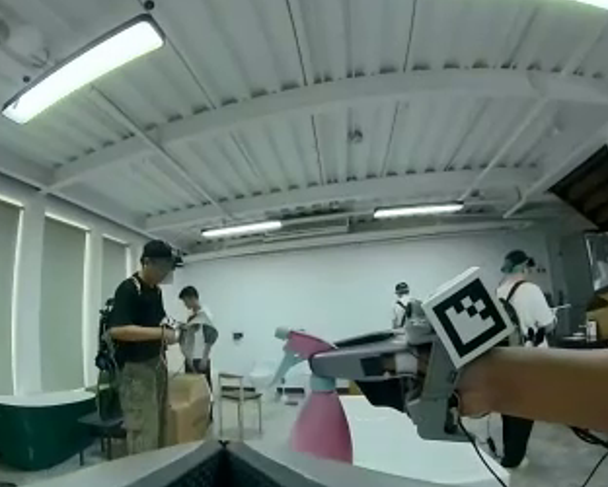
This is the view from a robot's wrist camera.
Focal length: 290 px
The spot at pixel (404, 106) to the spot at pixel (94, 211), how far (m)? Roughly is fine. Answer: It's about 3.6m.
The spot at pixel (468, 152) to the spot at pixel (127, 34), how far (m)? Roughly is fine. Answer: It's about 3.6m.
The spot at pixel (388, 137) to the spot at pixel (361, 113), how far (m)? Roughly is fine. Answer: It's about 0.5m.
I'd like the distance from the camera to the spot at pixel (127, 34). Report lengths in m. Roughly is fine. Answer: The spot at pixel (127, 34) sits about 1.2m away.
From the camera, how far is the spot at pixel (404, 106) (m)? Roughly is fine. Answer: The depth is 2.6m.
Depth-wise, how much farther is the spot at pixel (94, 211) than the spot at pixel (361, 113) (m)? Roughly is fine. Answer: Something like 0.5m.
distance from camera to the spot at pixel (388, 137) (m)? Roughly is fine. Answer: About 3.1m from the camera.
